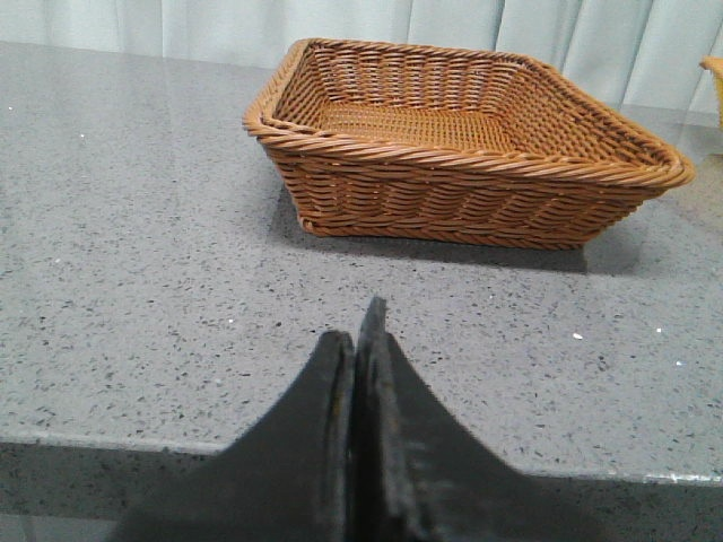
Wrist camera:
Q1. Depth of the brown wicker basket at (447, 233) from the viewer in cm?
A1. Approximately 32.3 centimetres

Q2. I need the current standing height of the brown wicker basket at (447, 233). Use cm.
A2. Approximately 6.8 centimetres

